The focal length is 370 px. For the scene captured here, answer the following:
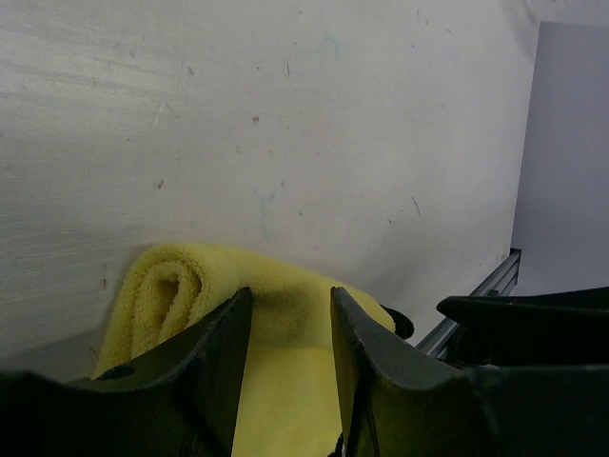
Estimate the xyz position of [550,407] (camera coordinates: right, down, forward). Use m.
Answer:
(0.021, 0.015, 0.032)

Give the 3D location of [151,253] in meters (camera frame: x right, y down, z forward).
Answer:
(-0.052, 0.007, 0.121)

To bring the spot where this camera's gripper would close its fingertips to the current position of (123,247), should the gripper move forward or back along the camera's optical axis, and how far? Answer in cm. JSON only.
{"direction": "back", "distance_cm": 3.2}

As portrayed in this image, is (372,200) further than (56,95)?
Yes

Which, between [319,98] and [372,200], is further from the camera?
[372,200]

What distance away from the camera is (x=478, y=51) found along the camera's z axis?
0.358m

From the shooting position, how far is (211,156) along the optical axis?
0.451 feet

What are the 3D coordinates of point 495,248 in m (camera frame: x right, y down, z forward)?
(0.276, 0.024, 0.551)

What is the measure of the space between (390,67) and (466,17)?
0.495ft

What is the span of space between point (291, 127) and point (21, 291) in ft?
0.385

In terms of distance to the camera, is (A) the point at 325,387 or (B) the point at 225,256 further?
(A) the point at 325,387

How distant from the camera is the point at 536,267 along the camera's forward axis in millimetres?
697

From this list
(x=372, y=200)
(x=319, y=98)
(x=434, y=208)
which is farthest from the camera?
(x=434, y=208)

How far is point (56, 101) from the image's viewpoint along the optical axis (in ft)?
0.318

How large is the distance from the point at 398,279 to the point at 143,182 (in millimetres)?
214

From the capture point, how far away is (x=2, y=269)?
0.093 meters

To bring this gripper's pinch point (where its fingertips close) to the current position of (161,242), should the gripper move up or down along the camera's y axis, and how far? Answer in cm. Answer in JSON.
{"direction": "up", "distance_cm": 2.1}

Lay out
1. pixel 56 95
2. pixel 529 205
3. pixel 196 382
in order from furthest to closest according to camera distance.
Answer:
pixel 529 205, pixel 56 95, pixel 196 382

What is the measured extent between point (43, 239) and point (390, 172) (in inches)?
7.97

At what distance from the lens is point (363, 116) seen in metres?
0.215

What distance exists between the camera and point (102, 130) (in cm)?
10.7

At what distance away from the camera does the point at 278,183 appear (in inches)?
6.60

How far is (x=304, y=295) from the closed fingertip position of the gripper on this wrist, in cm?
1.7

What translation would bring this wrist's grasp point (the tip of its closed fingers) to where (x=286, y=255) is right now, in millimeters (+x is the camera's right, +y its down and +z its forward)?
(-3, -13, 31)

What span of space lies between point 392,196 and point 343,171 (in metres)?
0.065

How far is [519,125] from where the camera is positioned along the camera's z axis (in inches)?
21.90

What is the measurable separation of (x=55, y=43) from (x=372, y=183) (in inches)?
6.91
